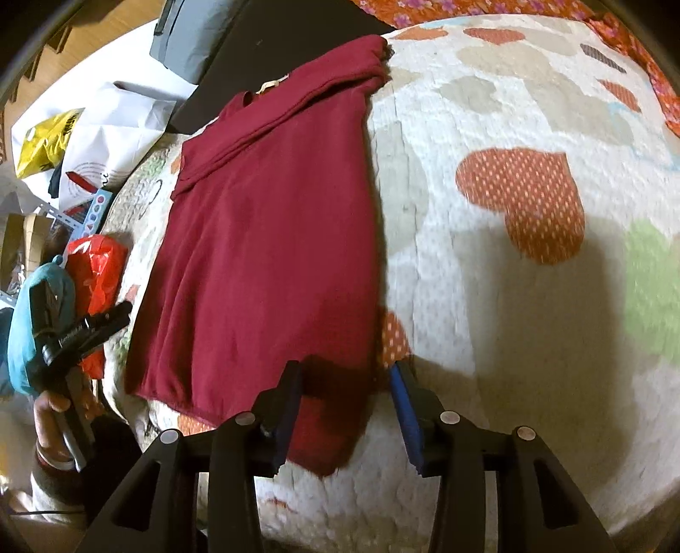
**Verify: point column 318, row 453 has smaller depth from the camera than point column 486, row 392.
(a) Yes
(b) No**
(b)

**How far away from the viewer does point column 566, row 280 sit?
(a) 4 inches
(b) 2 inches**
(a)

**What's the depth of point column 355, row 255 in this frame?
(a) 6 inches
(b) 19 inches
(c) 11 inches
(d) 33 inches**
(a)

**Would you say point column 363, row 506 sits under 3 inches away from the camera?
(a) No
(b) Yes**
(a)

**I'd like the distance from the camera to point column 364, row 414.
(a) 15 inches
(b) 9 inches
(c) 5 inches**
(c)

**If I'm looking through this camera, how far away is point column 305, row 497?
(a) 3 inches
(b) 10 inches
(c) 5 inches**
(c)

